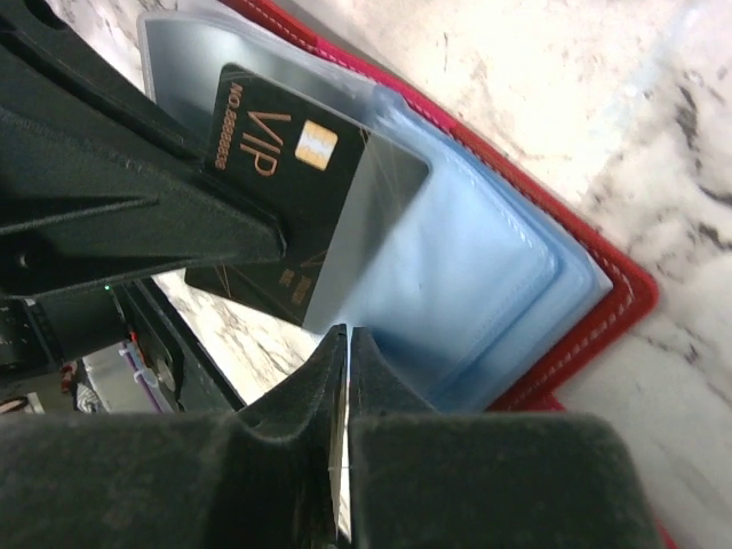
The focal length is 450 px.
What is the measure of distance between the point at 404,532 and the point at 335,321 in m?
0.12

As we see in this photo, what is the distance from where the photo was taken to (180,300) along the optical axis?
0.31m

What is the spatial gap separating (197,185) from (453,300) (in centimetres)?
7.3

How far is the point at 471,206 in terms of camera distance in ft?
0.33

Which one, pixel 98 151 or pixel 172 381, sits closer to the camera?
pixel 98 151

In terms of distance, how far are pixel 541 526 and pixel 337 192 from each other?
0.329ft

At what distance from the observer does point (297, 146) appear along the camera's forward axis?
112mm

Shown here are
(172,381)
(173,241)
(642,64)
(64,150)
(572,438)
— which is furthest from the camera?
(172,381)

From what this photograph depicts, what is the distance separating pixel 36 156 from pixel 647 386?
149mm

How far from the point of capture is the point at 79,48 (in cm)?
11.3

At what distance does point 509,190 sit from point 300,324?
0.299 ft

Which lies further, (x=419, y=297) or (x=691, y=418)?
(x=419, y=297)

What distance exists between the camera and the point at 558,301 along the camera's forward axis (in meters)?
0.09

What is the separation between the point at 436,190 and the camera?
0.10 metres

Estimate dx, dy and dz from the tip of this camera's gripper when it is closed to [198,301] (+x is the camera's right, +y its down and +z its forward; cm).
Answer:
(-10.2, -0.5, 13.2)

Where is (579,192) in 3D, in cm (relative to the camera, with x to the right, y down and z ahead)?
(4.3, -1.8, 9.2)

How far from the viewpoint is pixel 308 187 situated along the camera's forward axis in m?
0.12

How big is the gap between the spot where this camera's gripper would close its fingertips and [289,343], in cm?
6.9

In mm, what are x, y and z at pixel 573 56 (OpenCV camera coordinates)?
(39, -42, 84)

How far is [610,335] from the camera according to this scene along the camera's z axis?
96 mm

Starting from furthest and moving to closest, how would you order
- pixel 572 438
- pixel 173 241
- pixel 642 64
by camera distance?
pixel 173 241 > pixel 642 64 > pixel 572 438

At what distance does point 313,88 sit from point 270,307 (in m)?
0.08

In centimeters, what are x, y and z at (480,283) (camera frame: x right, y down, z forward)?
(2.6, 0.1, 10.4)

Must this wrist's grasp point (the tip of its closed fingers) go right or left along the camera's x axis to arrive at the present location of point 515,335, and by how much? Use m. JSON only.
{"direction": "right", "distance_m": 0.039}

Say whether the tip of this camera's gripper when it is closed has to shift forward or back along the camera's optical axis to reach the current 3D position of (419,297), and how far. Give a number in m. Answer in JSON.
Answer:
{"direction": "back", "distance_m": 0.028}

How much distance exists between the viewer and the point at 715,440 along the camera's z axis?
89 millimetres

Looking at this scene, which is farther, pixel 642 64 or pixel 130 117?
pixel 130 117
